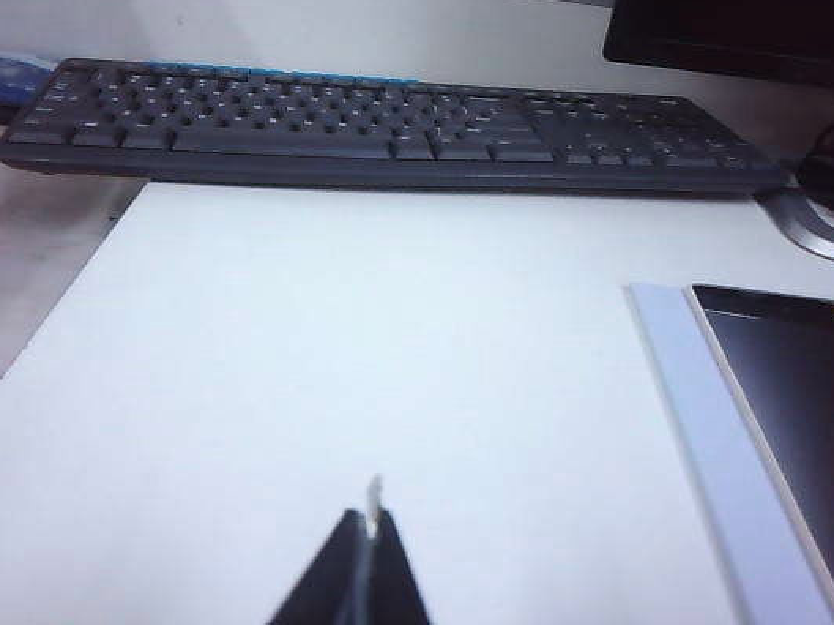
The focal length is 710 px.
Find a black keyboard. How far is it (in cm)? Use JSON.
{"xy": [109, 119], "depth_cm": 38.1}
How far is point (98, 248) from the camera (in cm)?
31.0
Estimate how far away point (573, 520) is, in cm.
22.3
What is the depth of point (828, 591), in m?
0.211
